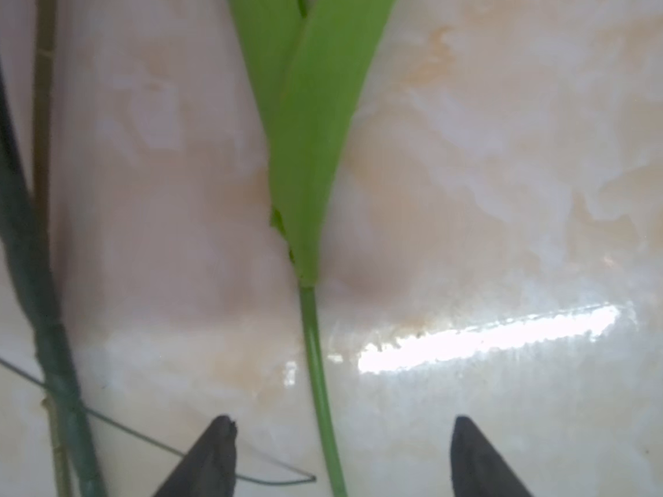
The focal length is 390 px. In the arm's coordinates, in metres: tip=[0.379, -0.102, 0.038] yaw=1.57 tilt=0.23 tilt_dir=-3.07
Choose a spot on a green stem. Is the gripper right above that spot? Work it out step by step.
Green stem: at (309, 320)
Going straight down, the gripper lands at: (337, 364)
Offset right in the picture ≈ -0.008 m
Offset up in the picture ≈ 0.014 m
Picture right, in the arm's axes = (cos(yaw), sin(yaw)) = (cos(1.57), sin(1.57)) = (0.001, 1.000)
Picture up, in the arm's axes = (-sin(yaw), cos(yaw)) = (-1.000, 0.001)
Move = offset right * picture right + offset up * picture up = -0.008 * (0.001, 1.000) + 0.014 * (-1.000, 0.001) = (-0.014, -0.008) m
New position = tip + move = (0.379, -0.102) + (-0.014, -0.008) = (0.365, -0.110) m
Distance to move = sqrt((-0.014)^2 + (-0.008)^2) = 0.016 m
Lined up (within 0.02 m)? 0.016 < 0.02, so yes
